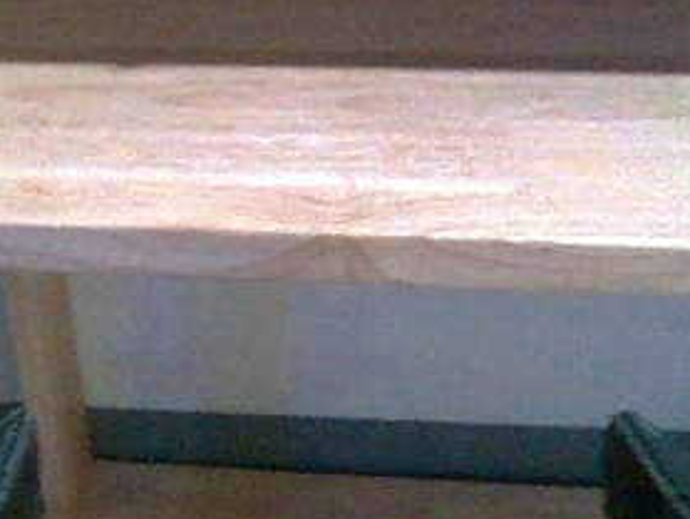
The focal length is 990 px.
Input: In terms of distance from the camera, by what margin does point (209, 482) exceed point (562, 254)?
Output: about 17.9 inches
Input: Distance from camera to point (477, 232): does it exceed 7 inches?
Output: yes
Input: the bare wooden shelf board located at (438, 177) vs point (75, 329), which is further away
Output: point (75, 329)
